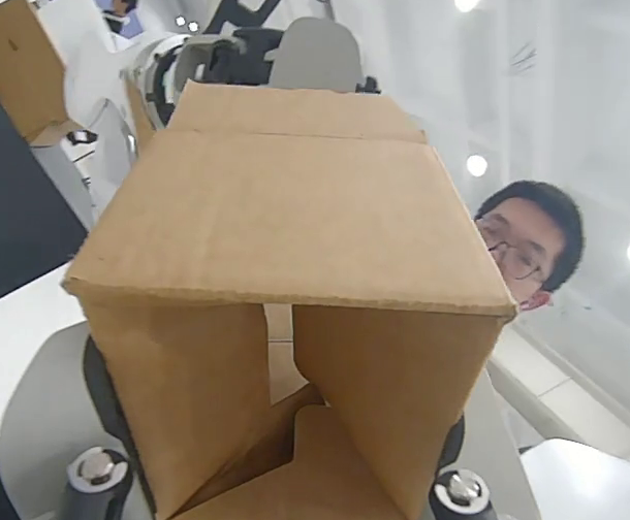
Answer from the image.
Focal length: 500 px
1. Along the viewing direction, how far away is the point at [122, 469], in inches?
Its depth is about 3.0 inches.
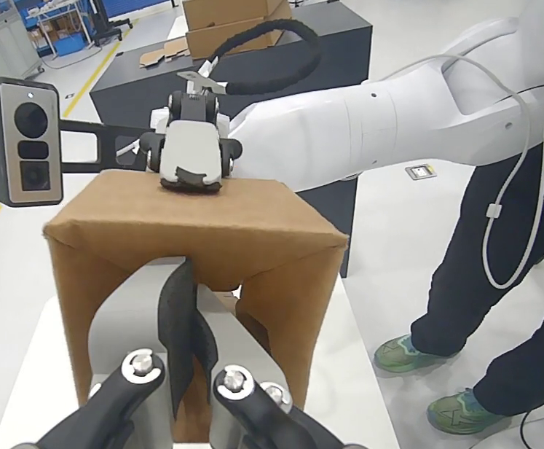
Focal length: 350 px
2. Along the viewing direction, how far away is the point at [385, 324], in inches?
Its depth is about 52.2 inches.
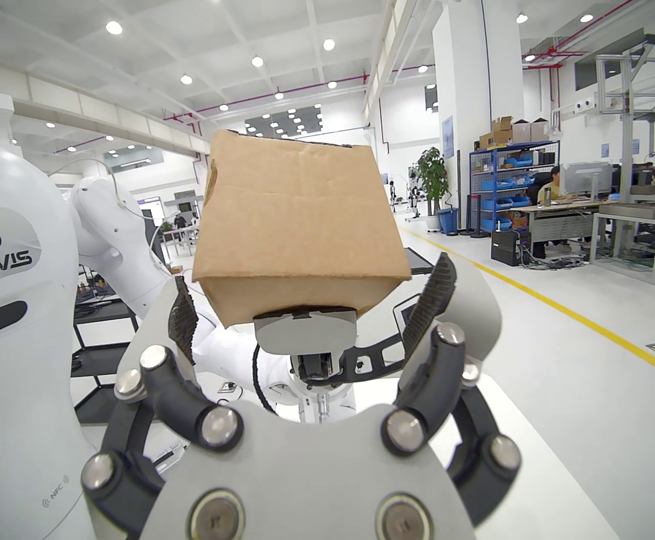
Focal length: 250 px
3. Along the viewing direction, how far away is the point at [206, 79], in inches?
Its depth is about 205.7 inches.
